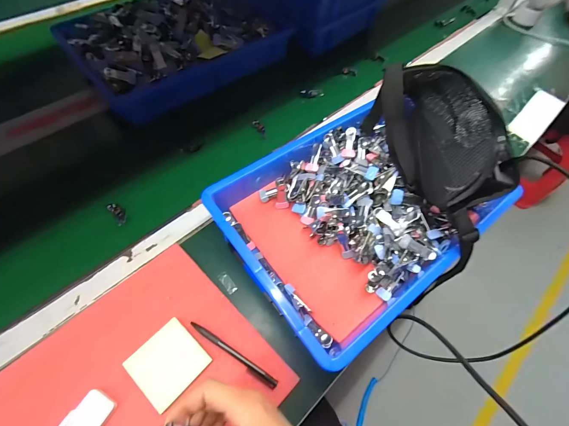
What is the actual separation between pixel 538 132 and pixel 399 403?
936 millimetres

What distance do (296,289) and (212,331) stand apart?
0.130 m

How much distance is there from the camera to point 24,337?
1.200 ft

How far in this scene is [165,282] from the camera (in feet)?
1.349

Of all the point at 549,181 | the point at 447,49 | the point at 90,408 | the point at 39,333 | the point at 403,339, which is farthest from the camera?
the point at 549,181

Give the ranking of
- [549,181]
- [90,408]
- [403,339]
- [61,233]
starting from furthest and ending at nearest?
[549,181], [403,339], [61,233], [90,408]

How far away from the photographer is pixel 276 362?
37.0cm

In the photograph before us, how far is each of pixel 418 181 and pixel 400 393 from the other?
2.984ft

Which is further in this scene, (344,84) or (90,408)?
(344,84)

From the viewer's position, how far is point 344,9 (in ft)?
2.104

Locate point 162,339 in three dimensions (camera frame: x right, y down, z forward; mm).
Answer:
(-157, 163, 361)

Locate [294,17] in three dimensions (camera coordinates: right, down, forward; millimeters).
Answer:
(22, -432, 632)

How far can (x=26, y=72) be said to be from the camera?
1271mm

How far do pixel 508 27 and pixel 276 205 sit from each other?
0.988m

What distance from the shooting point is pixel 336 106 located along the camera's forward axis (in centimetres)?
65.8

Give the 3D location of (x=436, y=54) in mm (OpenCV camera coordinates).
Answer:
(406, -423, 757)

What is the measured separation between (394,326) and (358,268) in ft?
2.776

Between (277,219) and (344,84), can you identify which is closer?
(277,219)

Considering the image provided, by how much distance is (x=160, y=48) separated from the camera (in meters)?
0.524

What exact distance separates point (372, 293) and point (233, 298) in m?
0.208

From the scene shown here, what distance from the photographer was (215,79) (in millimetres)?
581

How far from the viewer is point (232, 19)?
624 mm

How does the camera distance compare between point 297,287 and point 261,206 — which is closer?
point 297,287
